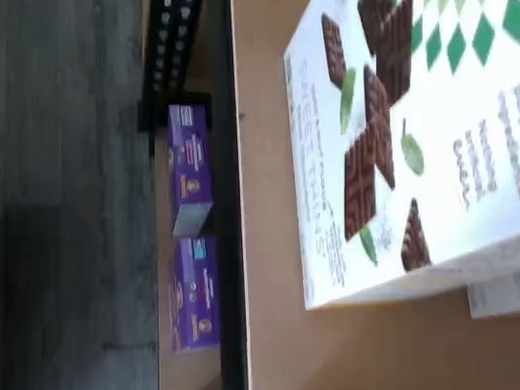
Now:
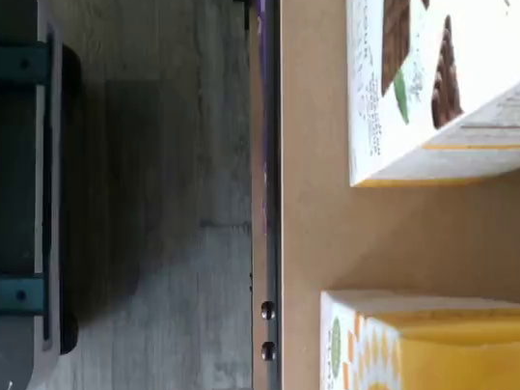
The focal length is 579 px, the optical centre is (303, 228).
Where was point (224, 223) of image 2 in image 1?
[128, 344]
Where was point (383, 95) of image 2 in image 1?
[347, 240]
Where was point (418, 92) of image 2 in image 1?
[386, 244]
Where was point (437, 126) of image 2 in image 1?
[408, 270]
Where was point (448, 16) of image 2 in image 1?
[414, 198]
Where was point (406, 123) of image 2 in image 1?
[375, 264]
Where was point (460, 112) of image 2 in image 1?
[429, 262]
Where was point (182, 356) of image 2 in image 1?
out of view
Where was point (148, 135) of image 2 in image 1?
[47, 258]
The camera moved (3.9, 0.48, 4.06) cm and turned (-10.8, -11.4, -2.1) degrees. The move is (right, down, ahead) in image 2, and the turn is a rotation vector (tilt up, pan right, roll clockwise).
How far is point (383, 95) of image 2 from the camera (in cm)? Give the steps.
Match in image 1: (347, 240)
Lens distortion: small
Without the rotation = (347, 240) rotated by (10.8, 11.4, 2.1) degrees = (470, 132)
Parallax in x = 470 - 383 = 87 px
Pixels from centre = 470 - 303 = 167 px
Depth = (focal length * move right - pixels from centre * move ahead) / parallax = (579 * 3.9 - 167 * 4.06) / 87 = (2258.1 - 678.02) / 87 = 1580.08 / 87 = 18.2 cm
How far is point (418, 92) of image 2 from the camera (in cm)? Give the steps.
Match in image 1: (386, 244)
Lens distortion: small
Without the rotation = (386, 244) rotated by (10.8, 11.4, 2.1) degrees = (512, 137)
Parallax in x = 512 - 418 = 94 px
Pixels from centre = 512 - 303 = 209 px
Depth = (focal length * move right - pixels from centre * move ahead) / parallax = (579 * 3.9 - 209 * 4.06) / 94 = (2258.1 - 848.54) / 94 = 1409.56 / 94 = 15.0 cm
